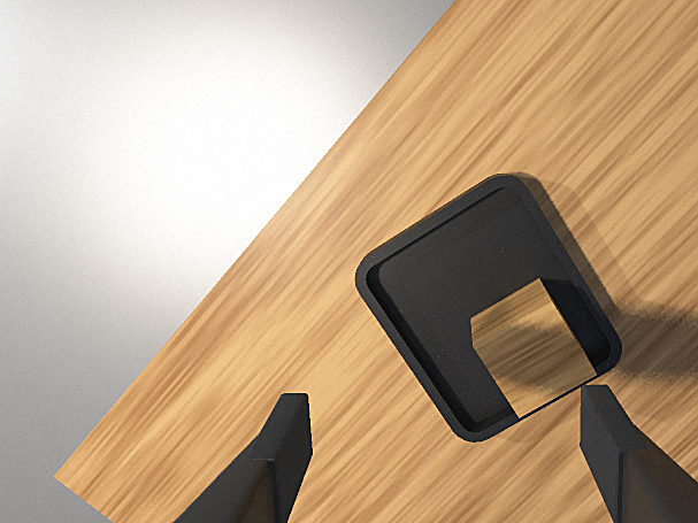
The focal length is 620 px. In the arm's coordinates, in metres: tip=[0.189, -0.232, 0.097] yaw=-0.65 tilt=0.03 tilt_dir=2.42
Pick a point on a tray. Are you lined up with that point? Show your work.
Tray: at (468, 279)
Spot straight below the gripper: (449, 301)
Error right in the image ≈ 0.009 m
Error up in the image ≈ 0.010 m
Image right, in the arm's axes = (cos(yaw), sin(yaw)) = (cos(-0.65), sin(-0.65)) = (0.796, -0.605)
Image up, in the arm's axes = (-sin(yaw), cos(yaw)) = (0.605, 0.796)
Move = error right × image right + error up × image up = 0.009 × (0.796, -0.605) + 0.010 × (0.605, 0.796) = (0.013, 0.003) m
New position = tip + move = (0.189, -0.232) + (0.013, 0.003) = (0.202, -0.229) m
Distance to move = √(0.013² + 0.003²) = 0.013 m
Lined up (within 0.02 m)? 0.013 < 0.02, so yes
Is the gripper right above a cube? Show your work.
Cube: at (529, 348)
Spot straight below the gripper: (449, 301)
Error right in the image ≈ 0.033 m
Error up in the image ≈ -0.011 m
Image right, in the arm's axes = (cos(yaw), sin(yaw)) = (cos(-0.65), sin(-0.65)) = (0.796, -0.605)
Image up, in the arm's axes = (-sin(yaw), cos(yaw)) = (0.605, 0.796)
Move = error right × image right + error up × image up = 0.033 × (0.796, -0.605) + (-0.011) × (0.605, 0.796) = (0.020, -0.029) m
New position = tip + move = (0.189, -0.232) + (0.020, -0.029) = (0.209, -0.261) m
Distance to move = √(0.020² + (-0.029)²) = 0.035 m
Lined up (within 0.02 m)? 0.035 ≥ 0.02, so no
